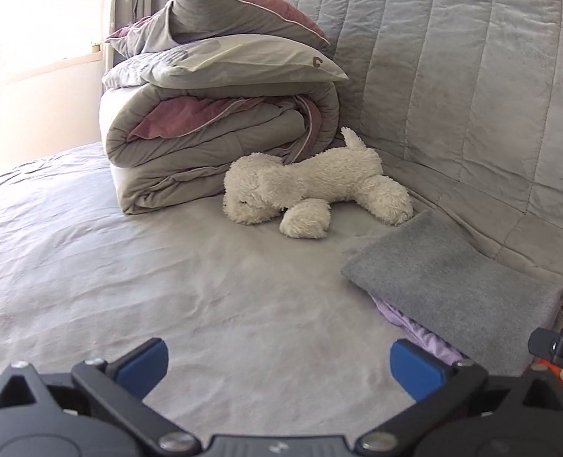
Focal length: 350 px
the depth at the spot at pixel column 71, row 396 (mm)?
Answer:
76 millimeters
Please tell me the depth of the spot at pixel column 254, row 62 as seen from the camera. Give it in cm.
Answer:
57.6 centimeters
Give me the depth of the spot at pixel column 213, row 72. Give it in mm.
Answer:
540 millimeters
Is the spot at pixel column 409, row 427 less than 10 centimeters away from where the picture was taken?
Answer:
yes
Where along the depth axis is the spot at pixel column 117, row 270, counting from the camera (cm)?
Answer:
47.7 centimeters
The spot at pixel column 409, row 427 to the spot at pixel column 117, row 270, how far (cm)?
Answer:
49.9 centimeters
